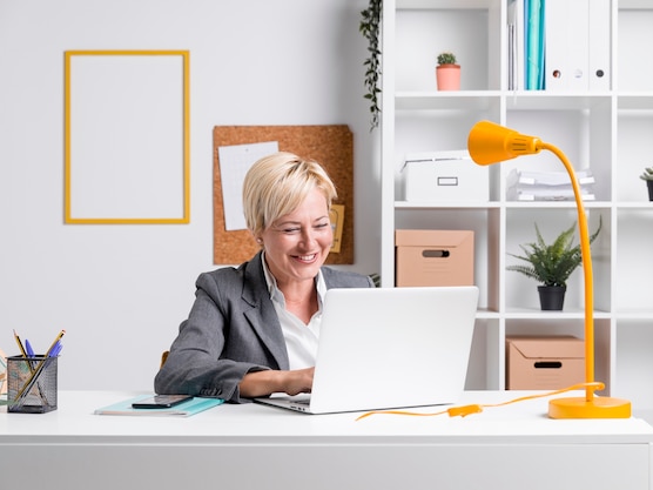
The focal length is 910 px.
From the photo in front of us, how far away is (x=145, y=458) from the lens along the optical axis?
151 centimetres

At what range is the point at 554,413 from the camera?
5.45ft

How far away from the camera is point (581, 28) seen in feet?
10.7

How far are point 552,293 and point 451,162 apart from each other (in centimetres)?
61

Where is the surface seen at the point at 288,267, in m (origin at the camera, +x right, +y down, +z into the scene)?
(-0.10, 0.06, 2.30)

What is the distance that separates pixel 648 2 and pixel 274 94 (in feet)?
4.97

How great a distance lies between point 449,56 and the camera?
3379mm

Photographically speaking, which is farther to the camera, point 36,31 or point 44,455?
point 36,31

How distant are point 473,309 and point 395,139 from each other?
196cm

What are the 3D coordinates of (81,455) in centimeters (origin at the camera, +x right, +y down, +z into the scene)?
(-41, 35, 151)

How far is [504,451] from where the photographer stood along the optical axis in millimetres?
1511

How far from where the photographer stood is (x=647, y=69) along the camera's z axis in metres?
3.63

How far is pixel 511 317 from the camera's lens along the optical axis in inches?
129

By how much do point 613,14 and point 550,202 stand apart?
71cm

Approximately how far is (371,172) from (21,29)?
1522 mm

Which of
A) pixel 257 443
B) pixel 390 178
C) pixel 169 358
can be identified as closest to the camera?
pixel 257 443

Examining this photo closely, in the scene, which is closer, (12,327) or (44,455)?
(44,455)

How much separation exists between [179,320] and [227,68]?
1030mm

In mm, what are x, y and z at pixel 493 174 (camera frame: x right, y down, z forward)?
(637, -268, 3444)

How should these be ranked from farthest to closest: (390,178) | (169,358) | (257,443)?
1. (390,178)
2. (169,358)
3. (257,443)

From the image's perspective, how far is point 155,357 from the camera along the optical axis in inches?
144

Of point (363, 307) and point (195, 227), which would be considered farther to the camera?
point (195, 227)

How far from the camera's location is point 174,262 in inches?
143
